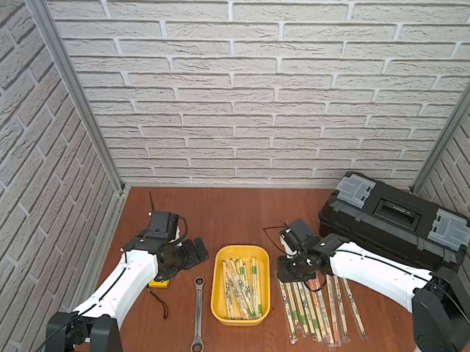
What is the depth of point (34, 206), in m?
0.784
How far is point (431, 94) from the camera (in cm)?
97.8
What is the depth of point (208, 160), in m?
1.183
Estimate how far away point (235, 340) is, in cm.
86.1
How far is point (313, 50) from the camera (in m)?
0.874
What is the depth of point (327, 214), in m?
0.973
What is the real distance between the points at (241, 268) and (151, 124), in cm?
57.4
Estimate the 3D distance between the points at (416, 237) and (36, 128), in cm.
104.5
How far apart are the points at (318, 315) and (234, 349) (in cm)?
25.7
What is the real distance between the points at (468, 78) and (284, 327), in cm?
92.0
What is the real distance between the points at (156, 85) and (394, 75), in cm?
71.9
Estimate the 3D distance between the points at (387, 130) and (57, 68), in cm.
104.3
